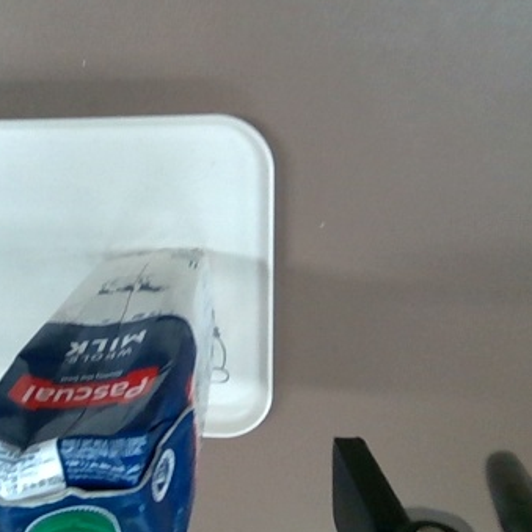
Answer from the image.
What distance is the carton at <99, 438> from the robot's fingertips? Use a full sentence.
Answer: Right now, the carton at <99, 438> is 0.038 metres from the gripper tips.
